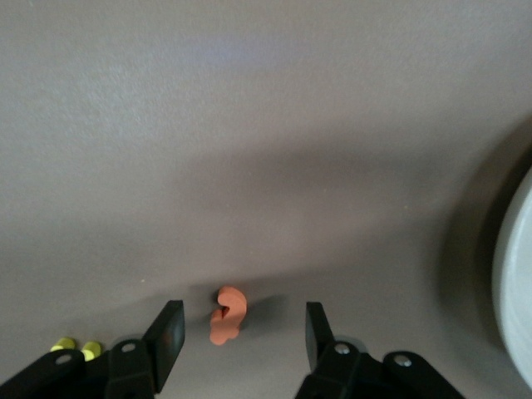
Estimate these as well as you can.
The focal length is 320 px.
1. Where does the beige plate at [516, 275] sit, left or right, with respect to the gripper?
right
